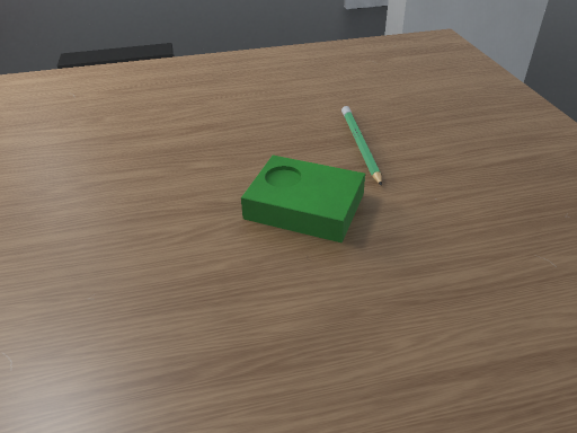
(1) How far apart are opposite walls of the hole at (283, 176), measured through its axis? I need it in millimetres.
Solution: 29
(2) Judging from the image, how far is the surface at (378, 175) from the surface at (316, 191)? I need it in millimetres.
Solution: 68
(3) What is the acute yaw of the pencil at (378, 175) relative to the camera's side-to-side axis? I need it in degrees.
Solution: 82
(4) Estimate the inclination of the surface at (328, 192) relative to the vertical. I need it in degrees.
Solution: 90
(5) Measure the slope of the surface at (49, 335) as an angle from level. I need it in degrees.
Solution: 0
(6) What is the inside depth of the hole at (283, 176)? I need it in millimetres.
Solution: 4
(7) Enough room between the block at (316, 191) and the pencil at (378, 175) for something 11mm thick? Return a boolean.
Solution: True
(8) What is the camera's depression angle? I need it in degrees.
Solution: 40
